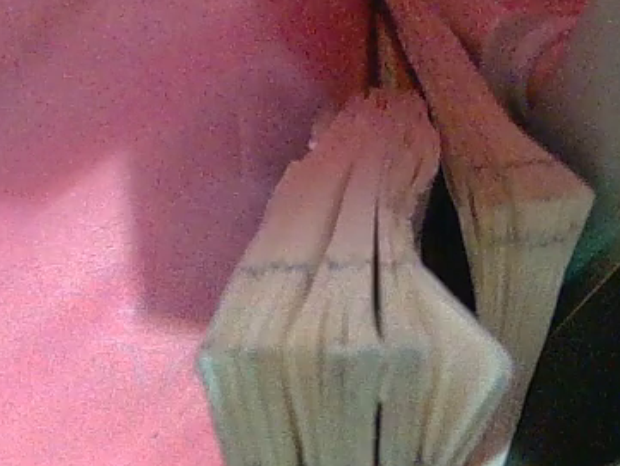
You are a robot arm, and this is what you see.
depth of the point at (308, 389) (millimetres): 51
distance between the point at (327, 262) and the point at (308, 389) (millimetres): 13
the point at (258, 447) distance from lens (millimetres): 53
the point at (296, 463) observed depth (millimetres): 53
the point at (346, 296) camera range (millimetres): 56
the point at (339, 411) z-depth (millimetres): 51
